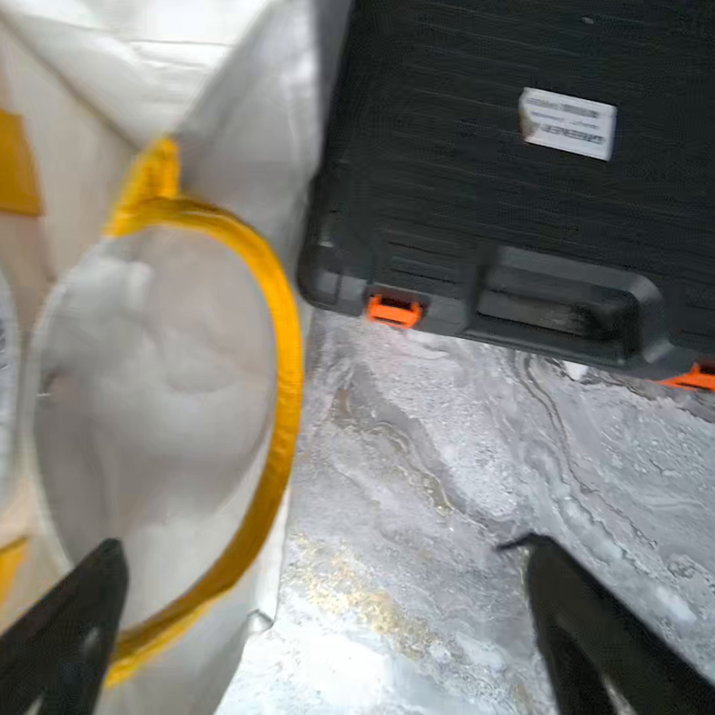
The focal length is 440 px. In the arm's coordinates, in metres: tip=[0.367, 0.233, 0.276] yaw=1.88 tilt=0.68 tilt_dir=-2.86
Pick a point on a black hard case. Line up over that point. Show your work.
Black hard case: at (573, 189)
Where the gripper would land: (328, 460)
Gap right in the image ≈ 0.175 m
Gap up in the image ≈ 0.183 m
Image right, in the arm's axes = (cos(yaw), sin(yaw)) = (cos(1.88), sin(1.88)) = (-0.304, 0.953)
Image up, in the arm's axes = (-sin(yaw), cos(yaw)) = (-0.953, -0.304)
Move = gap right × image right + gap up × image up = 0.175 × (-0.304, 0.953) + 0.183 × (-0.953, -0.304) = (-0.228, 0.111) m
New position = tip + move = (0.367, 0.233) + (-0.228, 0.111) = (0.139, 0.344) m
Length of the move = √((-0.228)² + 0.111²) = 0.254 m
Lined up already (within 0.02 m)? 0.254 ≥ 0.02, so no
